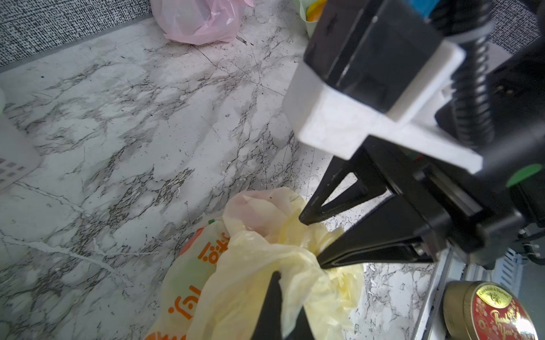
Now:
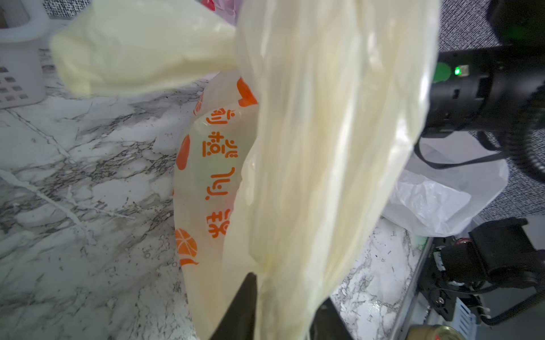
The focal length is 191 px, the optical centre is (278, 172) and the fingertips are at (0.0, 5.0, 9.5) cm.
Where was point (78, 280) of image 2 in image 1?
[129, 319]
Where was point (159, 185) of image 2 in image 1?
[170, 213]
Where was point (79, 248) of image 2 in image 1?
[120, 292]
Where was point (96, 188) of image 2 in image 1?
[117, 233]
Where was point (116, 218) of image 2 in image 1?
[142, 256]
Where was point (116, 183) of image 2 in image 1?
[132, 224]
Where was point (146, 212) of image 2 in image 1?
[166, 243]
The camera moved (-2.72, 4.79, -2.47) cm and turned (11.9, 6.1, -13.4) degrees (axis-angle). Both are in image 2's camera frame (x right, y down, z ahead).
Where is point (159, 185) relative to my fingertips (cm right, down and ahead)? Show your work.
Same point in image 1: (170, 213)
Lens distortion: small
Corrected for the turn = (170, 213) rotated by (-11.9, -6.1, 13.4) degrees = (121, 228)
Parallax in y = 228 - 185 = 43 px
Pixels from centre = 228 - 172 = 56 px
Depth = (focal length * move down - pixels from centre * move ahead) / parallax = (191 * 4.79 - 56 * (-2.47)) / 43 = (914.89 - (-138.32)) / 43 = 1053.21 / 43 = 24.5 cm
Right of the camera ~ -15.4 cm
Down from the camera ~ 1.5 cm
From the fingertips = (right, down, depth) - fingertips = (-15.4, 1.5, 24.5) - (0.0, 5.0, 9.5) = (-15.4, -3.5, 15.0) cm
Would closing now pinch that exact spot? no
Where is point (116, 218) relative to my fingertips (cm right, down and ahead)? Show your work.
Same point in image 1: (142, 256)
Lens distortion: small
Corrected for the turn = (142, 256) rotated by (-11.9, -6.1, 13.4) degrees = (65, 274)
Parallax in y = 274 - 218 = 56 px
Pixels from centre = 274 - 172 = 102 px
Depth = (focal length * move down - pixels from centre * move ahead) / parallax = (191 * 4.79 - 102 * (-2.47)) / 56 = (914.89 - (-251.94)) / 56 = 1166.83 / 56 = 20.8 cm
Right of the camera ~ -17.7 cm
Down from the camera ~ 4.7 cm
From the fingertips = (right, down, depth) - fingertips = (-17.7, 4.7, 20.8) - (0.0, 5.0, 9.5) = (-17.7, -0.3, 11.3) cm
Would closing now pinch that exact spot? no
